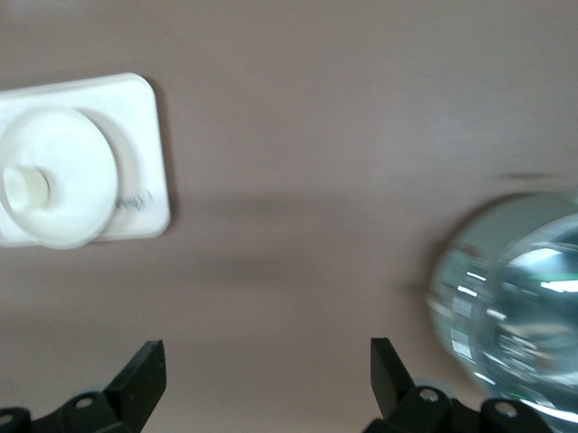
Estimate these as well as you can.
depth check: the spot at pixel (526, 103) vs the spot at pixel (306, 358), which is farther the spot at pixel (306, 358)
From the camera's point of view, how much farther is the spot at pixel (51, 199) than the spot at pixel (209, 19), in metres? 0.07 meters
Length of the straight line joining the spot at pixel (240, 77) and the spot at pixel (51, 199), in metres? 0.34 meters
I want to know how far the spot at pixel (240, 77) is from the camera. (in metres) 0.45 meters
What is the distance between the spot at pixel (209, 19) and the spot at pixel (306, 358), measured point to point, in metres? 0.47 meters
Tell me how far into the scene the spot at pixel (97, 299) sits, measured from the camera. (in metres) 0.53 meters
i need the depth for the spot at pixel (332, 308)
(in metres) 0.47 meters
